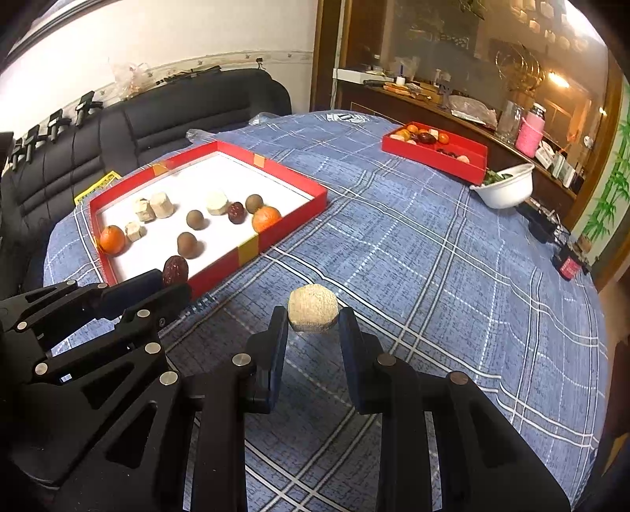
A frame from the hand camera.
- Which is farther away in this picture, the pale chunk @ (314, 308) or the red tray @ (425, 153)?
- the red tray
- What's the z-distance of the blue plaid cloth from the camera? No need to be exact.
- 24 centimeters
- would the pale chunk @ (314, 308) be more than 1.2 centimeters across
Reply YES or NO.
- YES
